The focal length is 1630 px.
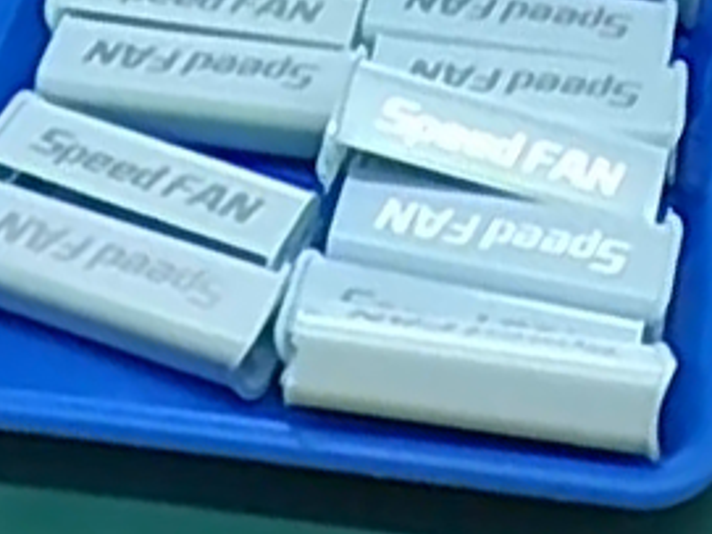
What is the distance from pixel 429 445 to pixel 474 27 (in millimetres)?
156

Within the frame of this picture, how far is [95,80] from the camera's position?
52.0 cm

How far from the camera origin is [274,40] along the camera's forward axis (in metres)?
0.531

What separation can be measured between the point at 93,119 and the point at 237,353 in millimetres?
98

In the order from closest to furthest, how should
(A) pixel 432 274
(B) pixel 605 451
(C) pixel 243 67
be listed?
(B) pixel 605 451, (A) pixel 432 274, (C) pixel 243 67

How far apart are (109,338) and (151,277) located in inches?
0.89

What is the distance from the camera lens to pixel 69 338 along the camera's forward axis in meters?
0.488

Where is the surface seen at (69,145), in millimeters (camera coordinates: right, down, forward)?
(-86, -37, 506)

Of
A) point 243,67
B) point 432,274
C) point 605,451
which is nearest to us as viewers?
point 605,451

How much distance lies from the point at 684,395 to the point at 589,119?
9.5 centimetres

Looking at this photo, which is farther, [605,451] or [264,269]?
[264,269]

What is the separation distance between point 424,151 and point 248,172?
0.054 meters

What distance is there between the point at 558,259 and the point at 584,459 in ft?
0.210

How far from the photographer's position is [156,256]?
0.476 meters

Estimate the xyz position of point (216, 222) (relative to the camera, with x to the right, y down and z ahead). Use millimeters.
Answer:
(-41, -13, 485)

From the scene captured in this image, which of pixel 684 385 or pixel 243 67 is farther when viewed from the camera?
pixel 243 67

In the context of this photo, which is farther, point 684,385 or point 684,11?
point 684,11

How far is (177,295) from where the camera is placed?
468mm

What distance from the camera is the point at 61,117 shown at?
512 millimetres

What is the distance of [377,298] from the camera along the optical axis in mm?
460

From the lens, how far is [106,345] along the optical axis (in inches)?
19.09

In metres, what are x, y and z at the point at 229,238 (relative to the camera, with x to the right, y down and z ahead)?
(-0.036, -0.008, 0.479)

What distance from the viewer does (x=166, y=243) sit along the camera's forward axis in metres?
0.478
